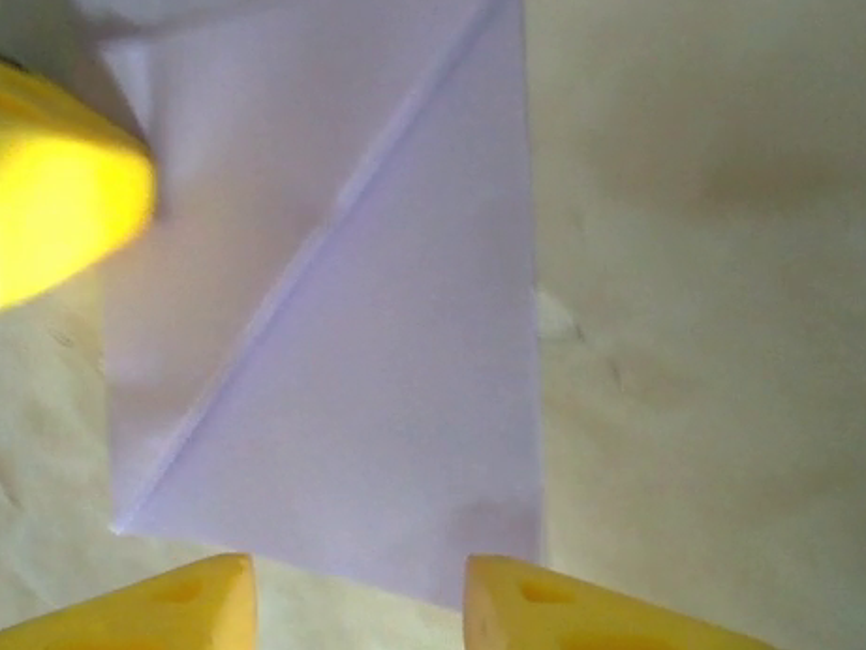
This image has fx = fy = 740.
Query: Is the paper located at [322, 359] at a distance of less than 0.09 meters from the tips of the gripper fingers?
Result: Yes
